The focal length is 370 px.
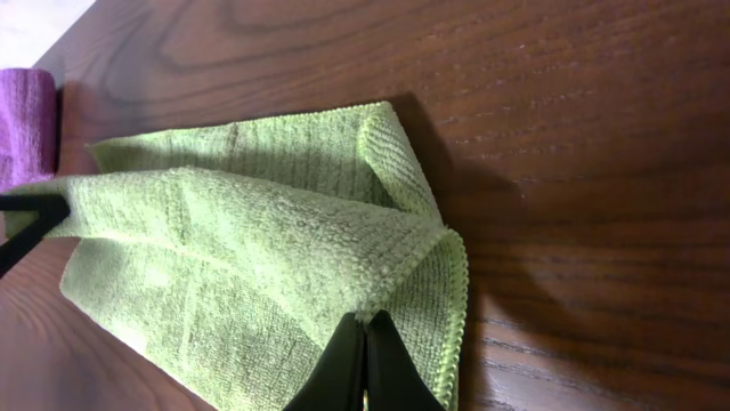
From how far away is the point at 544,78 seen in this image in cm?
10.8

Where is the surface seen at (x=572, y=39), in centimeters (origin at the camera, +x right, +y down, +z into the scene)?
(6.0, -4.7, 10.5)

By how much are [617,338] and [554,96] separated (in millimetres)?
67

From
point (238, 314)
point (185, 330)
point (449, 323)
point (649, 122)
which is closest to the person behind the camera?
point (649, 122)

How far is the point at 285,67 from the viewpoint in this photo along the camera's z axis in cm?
18.1

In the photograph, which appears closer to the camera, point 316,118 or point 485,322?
point 485,322

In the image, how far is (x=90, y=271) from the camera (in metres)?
0.27

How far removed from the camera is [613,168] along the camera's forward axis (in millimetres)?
96

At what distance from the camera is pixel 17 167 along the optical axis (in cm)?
40.6

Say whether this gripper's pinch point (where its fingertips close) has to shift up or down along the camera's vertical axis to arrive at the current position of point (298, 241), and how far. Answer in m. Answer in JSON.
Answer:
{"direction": "up", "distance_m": 0.022}

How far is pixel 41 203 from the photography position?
23.7 centimetres

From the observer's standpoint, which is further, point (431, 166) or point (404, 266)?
point (431, 166)

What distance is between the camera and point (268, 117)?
0.18 meters

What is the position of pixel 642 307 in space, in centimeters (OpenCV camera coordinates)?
(6.9, 2.6, 9.0)

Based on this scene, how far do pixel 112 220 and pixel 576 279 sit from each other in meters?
0.24

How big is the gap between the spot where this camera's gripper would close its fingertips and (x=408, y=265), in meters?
0.02

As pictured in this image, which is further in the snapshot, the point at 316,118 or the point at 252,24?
the point at 252,24

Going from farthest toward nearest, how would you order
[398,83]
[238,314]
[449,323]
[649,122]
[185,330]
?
[185,330]
[238,314]
[398,83]
[449,323]
[649,122]

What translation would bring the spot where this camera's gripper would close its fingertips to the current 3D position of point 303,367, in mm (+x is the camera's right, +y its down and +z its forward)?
(-22, 28, 48)

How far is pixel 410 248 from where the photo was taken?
0.10m

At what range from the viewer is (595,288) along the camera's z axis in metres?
0.10

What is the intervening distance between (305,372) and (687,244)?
126 millimetres

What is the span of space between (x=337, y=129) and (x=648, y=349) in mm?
119

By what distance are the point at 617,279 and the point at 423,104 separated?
0.08 m

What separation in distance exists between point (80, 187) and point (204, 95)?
3.94 inches

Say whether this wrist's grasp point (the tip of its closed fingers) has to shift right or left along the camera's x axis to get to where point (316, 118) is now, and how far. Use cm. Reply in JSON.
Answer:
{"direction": "left", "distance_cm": 1.9}

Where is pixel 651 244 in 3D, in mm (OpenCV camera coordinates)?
(71, 10, 90)
